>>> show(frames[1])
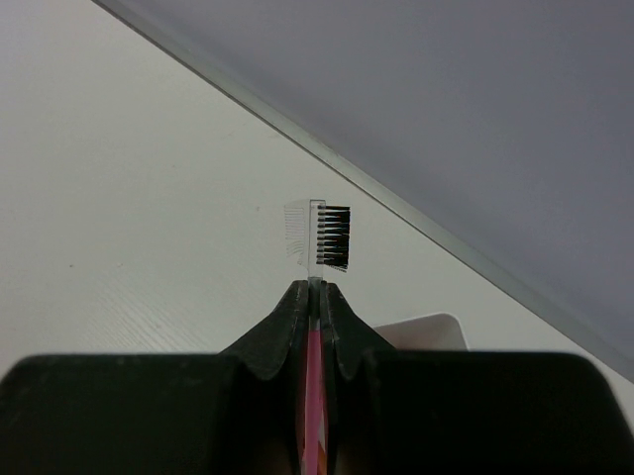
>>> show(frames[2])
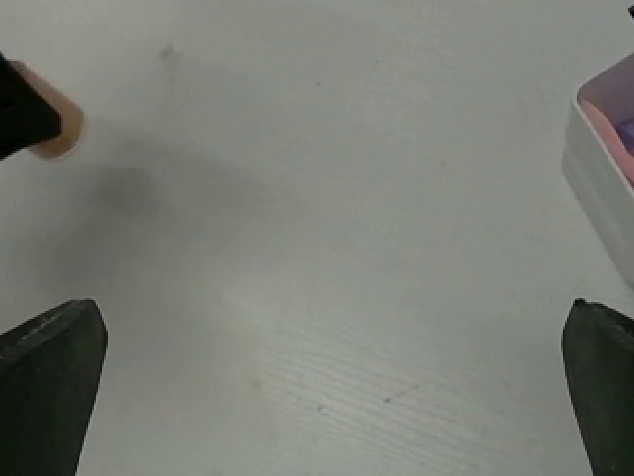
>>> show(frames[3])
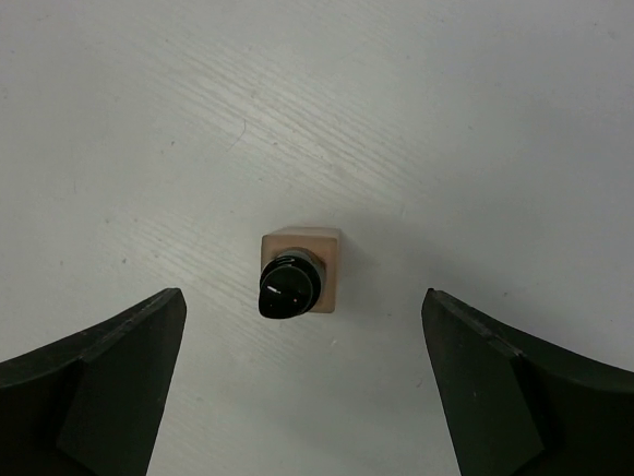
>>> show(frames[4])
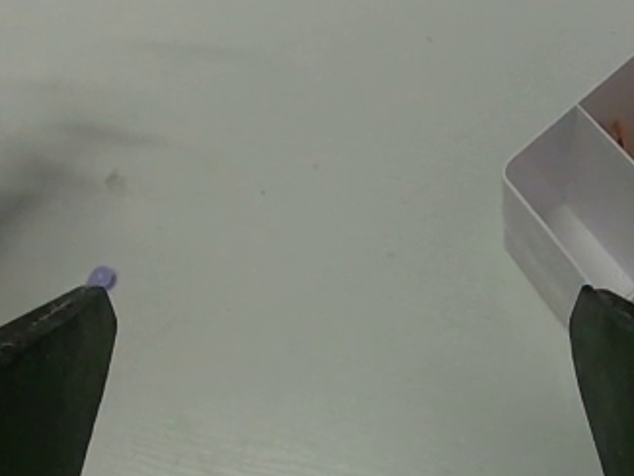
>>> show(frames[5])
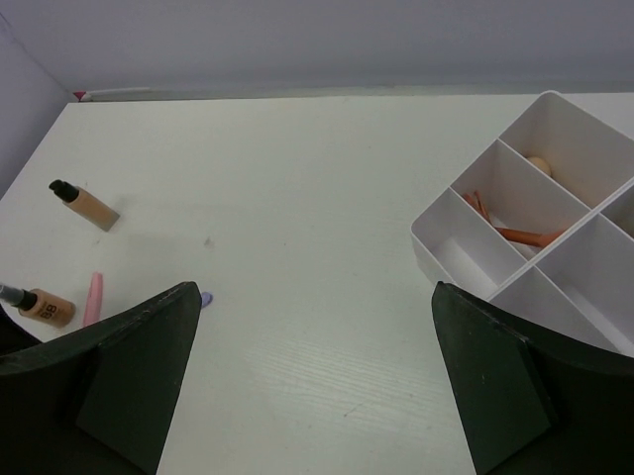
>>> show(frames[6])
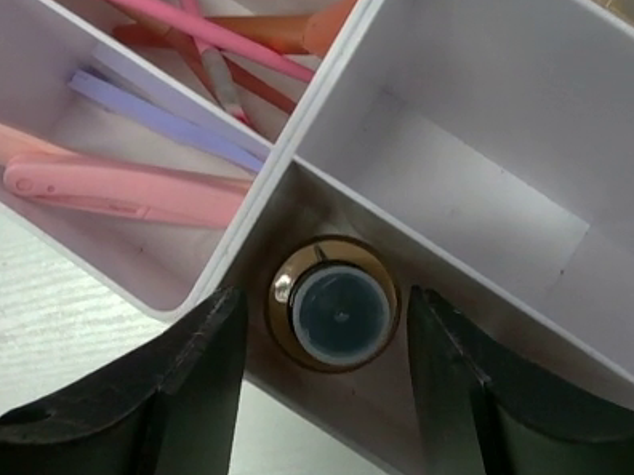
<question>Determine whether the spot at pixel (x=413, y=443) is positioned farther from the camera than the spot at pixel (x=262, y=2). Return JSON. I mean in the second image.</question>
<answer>{"estimate": false}</answer>
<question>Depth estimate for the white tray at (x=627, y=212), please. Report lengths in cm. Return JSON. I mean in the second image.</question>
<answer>{"estimate_cm": 36.8}</answer>
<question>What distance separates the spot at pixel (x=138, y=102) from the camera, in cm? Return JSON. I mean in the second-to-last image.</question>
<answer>{"estimate_cm": 71.8}</answer>
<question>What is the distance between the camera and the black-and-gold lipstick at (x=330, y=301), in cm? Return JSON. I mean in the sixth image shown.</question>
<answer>{"estimate_cm": 12.5}</answer>
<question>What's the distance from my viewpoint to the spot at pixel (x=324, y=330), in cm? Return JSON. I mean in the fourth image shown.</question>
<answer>{"estimate_cm": 44.5}</answer>
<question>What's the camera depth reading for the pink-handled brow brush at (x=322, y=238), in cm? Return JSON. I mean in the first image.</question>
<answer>{"estimate_cm": 14.2}</answer>
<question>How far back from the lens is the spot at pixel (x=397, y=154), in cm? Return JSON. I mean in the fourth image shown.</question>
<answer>{"estimate_cm": 49.7}</answer>
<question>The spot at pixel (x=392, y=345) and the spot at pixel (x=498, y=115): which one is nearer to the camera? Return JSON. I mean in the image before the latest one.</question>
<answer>{"estimate": "spot at pixel (x=392, y=345)"}</answer>
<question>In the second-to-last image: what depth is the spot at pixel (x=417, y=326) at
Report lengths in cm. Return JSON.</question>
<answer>{"estimate_cm": 37.9}</answer>
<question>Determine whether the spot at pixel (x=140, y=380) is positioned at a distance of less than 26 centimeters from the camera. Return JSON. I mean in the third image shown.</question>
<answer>{"estimate": true}</answer>
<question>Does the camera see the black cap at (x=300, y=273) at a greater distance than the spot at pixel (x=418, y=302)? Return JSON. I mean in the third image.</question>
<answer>{"estimate": false}</answer>
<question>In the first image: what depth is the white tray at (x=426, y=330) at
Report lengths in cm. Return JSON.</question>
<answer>{"estimate_cm": 21.1}</answer>
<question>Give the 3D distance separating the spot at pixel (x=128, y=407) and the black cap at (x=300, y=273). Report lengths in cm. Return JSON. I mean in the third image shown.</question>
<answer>{"estimate_cm": 6.5}</answer>
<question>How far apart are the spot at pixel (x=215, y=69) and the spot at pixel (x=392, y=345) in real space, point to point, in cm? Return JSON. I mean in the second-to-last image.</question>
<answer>{"estimate_cm": 52.6}</answer>
